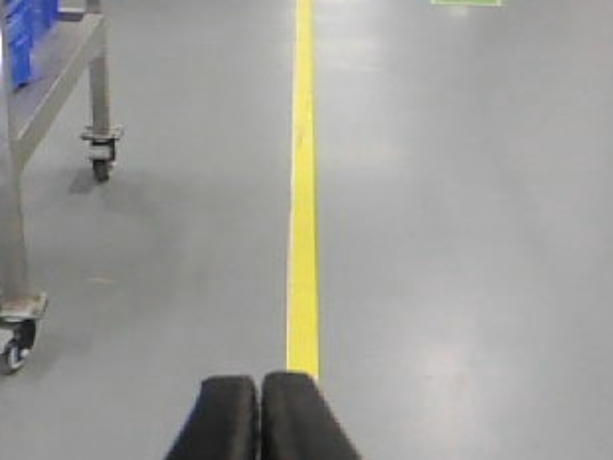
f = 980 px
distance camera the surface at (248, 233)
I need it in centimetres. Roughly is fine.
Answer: 210 cm
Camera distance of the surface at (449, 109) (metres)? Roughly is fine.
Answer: 2.81 m
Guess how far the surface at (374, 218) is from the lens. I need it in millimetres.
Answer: 2197 mm
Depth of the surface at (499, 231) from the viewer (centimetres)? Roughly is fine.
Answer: 217 cm
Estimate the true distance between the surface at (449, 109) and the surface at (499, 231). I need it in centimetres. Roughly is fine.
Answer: 73 cm
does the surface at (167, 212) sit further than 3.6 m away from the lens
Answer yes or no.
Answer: no
